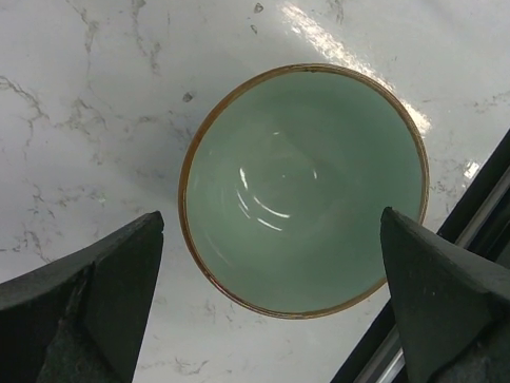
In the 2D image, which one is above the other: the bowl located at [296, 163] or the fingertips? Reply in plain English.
The bowl located at [296, 163] appears above the fingertips in the 2D image.
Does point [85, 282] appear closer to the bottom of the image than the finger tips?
Yes.
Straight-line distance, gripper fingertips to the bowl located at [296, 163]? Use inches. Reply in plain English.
It's 3.6 inches.
